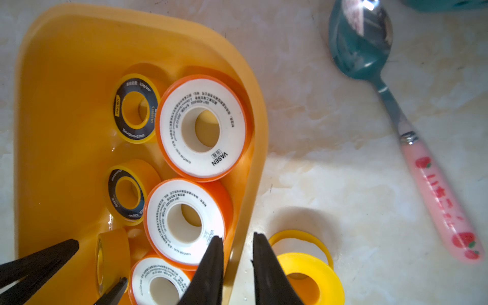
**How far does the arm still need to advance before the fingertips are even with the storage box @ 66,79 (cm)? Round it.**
Around 7 centimeters to go.

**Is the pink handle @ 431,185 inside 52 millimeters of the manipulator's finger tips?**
No.

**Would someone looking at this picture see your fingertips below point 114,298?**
No.

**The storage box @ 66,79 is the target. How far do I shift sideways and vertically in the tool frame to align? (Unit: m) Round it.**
Move 0.13 meters left and 0.07 meters up.

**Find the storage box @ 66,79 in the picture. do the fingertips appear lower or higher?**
The fingertips are lower in the picture.

